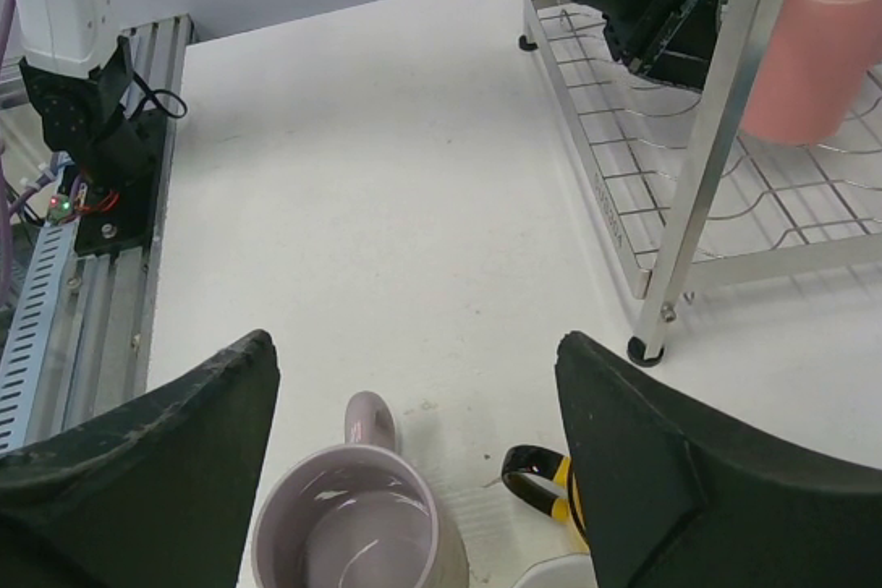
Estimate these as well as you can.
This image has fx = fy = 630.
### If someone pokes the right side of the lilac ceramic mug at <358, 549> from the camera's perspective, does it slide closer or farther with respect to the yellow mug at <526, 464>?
farther

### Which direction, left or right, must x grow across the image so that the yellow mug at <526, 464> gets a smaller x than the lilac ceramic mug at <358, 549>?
left

